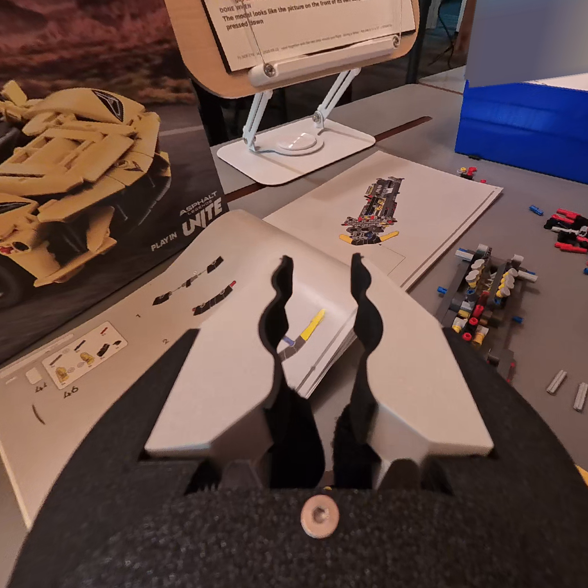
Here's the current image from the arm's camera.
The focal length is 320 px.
> What's the depth of the spot at (139, 231) in this frame?
0.314 metres
> Give me the depth of the part-built grey chassis at (482, 295).
0.218 metres
> camera distance: the spot at (429, 89) less than the printed sheet at (295, 3)?
no
